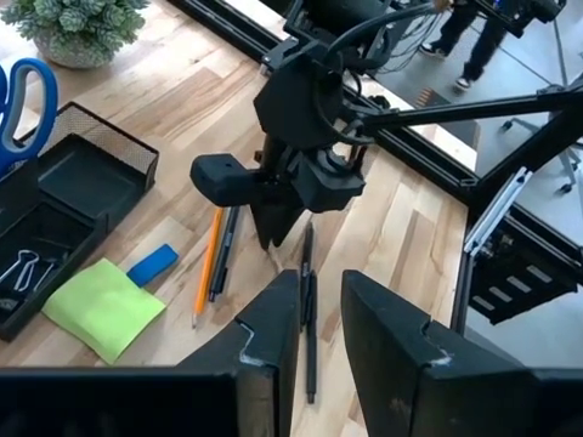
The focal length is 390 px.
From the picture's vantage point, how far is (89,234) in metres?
0.346

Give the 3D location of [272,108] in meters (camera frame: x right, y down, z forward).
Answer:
(-0.014, -0.085, 0.305)

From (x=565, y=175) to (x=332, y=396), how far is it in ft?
10.931

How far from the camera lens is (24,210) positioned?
33.2cm

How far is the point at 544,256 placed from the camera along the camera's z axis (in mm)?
661

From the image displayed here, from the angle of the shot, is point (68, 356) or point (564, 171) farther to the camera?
point (564, 171)

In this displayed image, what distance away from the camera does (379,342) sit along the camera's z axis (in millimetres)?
73

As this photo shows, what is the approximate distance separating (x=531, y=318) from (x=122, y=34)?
2.111 m

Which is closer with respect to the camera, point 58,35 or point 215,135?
point 58,35

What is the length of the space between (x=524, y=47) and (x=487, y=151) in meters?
2.018

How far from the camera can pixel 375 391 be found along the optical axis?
0.077m

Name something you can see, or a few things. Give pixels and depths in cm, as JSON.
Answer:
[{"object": "small blue block", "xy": [153, 264], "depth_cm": 38.2}]

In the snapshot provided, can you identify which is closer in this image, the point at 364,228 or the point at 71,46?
the point at 71,46

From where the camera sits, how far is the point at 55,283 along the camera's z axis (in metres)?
0.325

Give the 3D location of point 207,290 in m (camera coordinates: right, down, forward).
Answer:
(-0.085, 0.073, 0.395)

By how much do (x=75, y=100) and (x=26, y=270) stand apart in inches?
9.10

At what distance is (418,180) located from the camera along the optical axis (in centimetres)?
65.3

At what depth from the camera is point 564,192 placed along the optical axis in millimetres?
2804
